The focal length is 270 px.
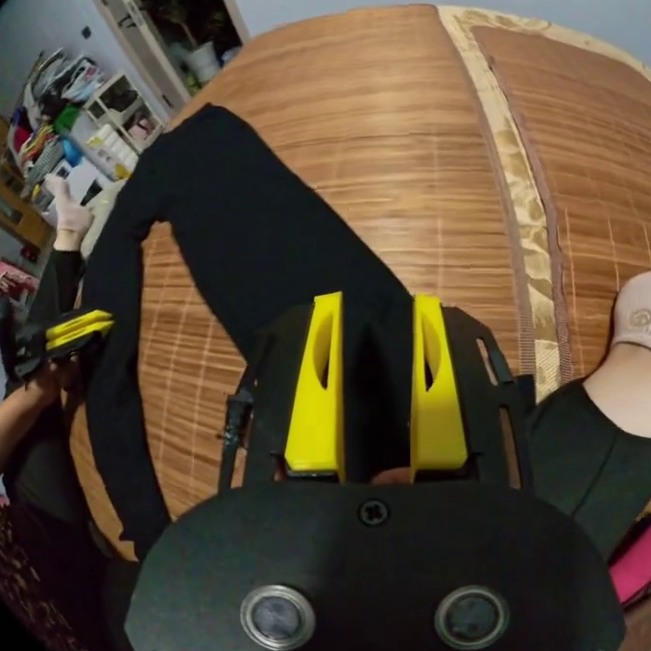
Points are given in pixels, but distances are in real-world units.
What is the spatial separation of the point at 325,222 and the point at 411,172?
0.20 m

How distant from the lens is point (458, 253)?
1.291ft

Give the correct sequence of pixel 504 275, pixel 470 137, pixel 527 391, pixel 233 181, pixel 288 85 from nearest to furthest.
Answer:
1. pixel 527 391
2. pixel 504 275
3. pixel 470 137
4. pixel 233 181
5. pixel 288 85

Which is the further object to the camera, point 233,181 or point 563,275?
point 233,181

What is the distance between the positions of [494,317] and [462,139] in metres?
0.42

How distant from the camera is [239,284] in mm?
519

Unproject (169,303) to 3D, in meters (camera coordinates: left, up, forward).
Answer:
(0.368, 0.045, 0.586)

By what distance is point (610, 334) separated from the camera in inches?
10.95

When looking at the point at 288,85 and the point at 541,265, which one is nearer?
the point at 541,265

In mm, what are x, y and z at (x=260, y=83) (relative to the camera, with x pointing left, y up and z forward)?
(327, 982, 840)

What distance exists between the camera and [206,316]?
533 millimetres

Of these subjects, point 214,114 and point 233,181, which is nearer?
point 233,181

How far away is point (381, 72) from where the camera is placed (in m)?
0.63

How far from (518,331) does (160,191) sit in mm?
1013

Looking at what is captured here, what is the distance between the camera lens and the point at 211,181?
0.66 m

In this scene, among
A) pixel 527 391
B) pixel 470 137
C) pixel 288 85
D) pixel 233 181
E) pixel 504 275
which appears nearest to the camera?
pixel 527 391

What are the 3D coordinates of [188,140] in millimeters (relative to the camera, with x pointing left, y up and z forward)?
(546, 662, 811)

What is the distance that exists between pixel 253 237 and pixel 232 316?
16.8cm

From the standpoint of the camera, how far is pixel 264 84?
82.0 centimetres

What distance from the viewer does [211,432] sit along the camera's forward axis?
1.529ft

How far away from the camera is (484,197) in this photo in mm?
403

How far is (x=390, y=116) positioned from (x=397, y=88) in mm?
164

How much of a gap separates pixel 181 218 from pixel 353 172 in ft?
1.53
